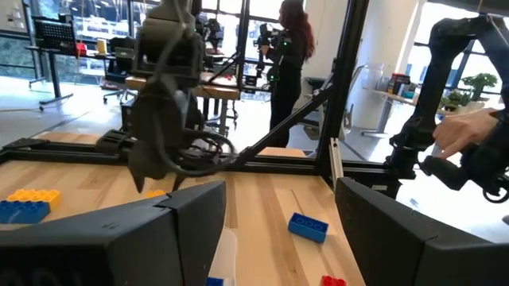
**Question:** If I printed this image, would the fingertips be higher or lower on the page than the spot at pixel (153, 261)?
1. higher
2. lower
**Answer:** 1

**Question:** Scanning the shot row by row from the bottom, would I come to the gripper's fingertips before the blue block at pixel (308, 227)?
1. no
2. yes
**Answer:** 1

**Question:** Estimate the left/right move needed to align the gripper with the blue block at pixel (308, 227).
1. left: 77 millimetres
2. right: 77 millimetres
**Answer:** 2

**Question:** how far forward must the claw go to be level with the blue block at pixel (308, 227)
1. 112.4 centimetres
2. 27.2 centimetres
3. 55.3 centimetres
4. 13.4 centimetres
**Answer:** 2

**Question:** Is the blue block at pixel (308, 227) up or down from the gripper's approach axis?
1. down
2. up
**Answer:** 1

